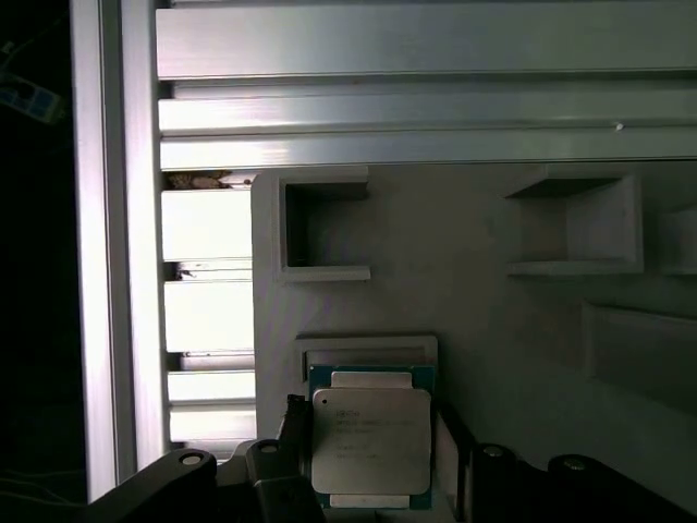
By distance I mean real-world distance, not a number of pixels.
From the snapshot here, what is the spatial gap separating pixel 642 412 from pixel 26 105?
1279 mm

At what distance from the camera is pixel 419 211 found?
18.3 cm

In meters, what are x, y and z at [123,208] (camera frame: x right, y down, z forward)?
(-0.099, -0.027, 0.190)

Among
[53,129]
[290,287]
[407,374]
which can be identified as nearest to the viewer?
[407,374]

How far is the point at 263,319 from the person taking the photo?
7.17 inches

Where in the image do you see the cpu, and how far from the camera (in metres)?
(370,441), 0.151 metres

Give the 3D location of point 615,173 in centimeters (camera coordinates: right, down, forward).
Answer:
(9.2, -3.3, 14.6)

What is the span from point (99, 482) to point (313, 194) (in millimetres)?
156

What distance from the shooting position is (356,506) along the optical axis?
15.3 cm

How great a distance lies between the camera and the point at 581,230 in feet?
0.569

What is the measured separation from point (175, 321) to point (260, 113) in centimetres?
9.9

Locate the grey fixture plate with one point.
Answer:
[479,294]

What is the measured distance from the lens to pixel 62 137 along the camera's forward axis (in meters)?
1.005

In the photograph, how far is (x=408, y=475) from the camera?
0.498ft

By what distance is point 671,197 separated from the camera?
0.184 metres

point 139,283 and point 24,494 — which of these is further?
point 24,494

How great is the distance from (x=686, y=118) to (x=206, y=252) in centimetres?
22.2

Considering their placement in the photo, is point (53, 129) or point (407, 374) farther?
point (53, 129)

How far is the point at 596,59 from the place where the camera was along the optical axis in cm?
18.9
